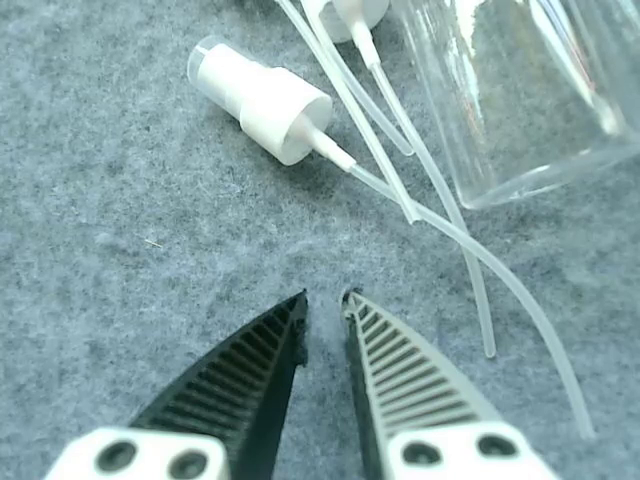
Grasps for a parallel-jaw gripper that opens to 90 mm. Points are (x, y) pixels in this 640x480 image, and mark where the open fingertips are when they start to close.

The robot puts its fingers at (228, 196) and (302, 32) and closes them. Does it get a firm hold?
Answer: No

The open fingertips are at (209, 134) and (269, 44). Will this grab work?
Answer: Yes

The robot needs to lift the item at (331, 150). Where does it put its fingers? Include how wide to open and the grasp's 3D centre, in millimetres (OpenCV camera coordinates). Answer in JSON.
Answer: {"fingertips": [[201, 55], [389, 168]], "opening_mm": 71, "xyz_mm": [-9, -39, 138]}

